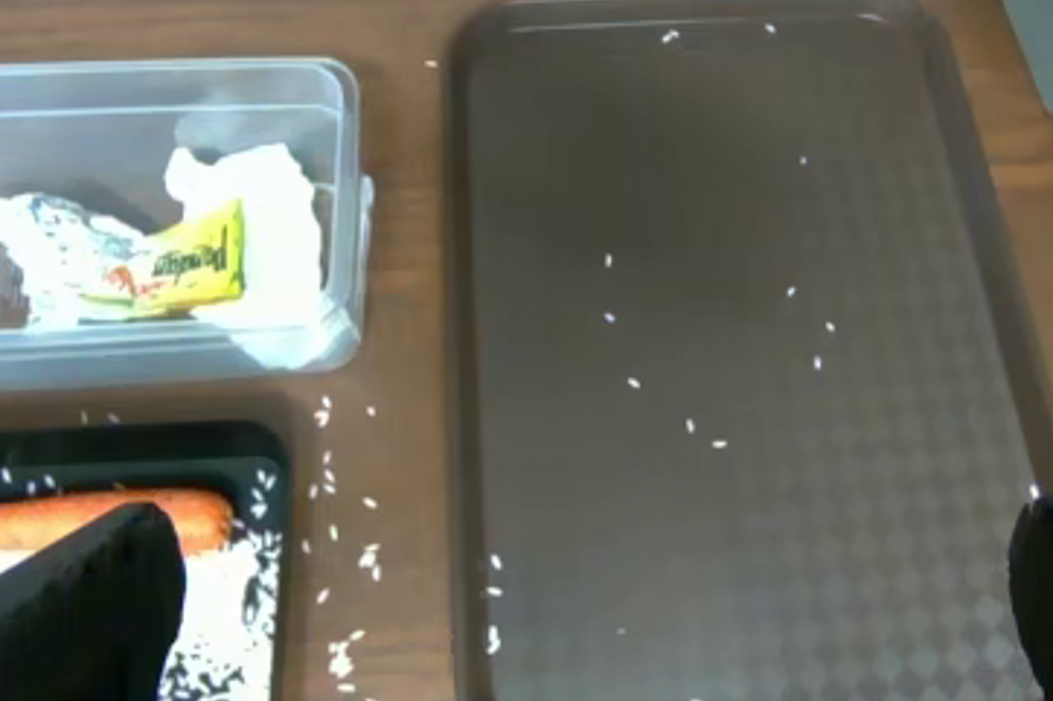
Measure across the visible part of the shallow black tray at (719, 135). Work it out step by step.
True span: about 30.2 cm
Opposite edges: (455, 367), (1036, 358)
Span in pixels = sqrt((1036 - 455)^2 + (367 - 358)^2) = 581 px
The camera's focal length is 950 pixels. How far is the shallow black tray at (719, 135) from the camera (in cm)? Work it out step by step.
Distance = focal length * true span / span in pixels = 950 * 30.2 / 581 = 49.4 cm
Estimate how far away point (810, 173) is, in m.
0.533
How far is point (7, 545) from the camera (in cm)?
42.0
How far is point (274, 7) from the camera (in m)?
0.568
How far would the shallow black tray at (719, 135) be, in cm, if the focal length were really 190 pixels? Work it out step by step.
Distance = focal length * true span / span in pixels = 190 * 30.2 / 581 = 9.9 cm
